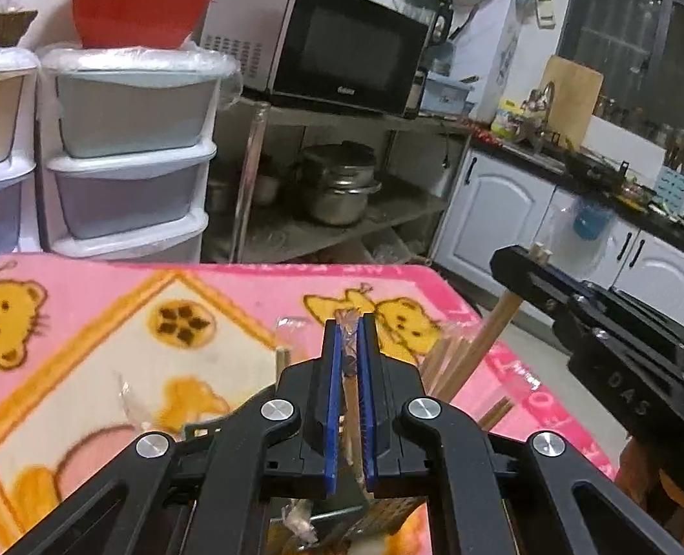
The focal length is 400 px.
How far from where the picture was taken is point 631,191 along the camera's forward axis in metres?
1.370

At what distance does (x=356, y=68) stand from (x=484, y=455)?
0.895 m

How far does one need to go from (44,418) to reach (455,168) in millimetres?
1696

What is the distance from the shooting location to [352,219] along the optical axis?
46.68 inches

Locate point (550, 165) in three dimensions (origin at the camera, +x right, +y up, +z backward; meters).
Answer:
(0.884, 0.455, -1.470)

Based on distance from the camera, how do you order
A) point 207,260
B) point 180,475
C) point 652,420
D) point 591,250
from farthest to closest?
point 591,250 > point 207,260 > point 652,420 > point 180,475

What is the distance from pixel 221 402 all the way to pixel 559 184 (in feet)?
5.025

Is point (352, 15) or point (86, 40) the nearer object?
point (86, 40)

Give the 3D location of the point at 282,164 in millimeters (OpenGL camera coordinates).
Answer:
(-189, 358, -1220)

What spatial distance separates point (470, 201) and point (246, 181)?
3.954 feet

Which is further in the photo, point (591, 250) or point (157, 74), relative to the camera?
point (591, 250)

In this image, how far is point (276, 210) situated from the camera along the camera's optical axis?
1.169 m

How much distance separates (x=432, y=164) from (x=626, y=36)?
146.8 centimetres

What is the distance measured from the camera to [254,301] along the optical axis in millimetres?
560

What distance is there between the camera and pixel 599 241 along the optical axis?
4.524 ft

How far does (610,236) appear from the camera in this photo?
1.343 m

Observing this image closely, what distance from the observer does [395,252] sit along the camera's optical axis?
147.3 cm

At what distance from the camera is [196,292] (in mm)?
542

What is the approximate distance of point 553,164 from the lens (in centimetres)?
152.7

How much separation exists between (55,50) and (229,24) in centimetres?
44.9

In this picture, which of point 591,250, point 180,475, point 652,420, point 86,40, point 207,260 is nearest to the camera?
point 180,475

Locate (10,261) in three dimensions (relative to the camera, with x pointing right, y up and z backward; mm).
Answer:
(-488, 9, -435)

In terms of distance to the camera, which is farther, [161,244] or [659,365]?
[161,244]
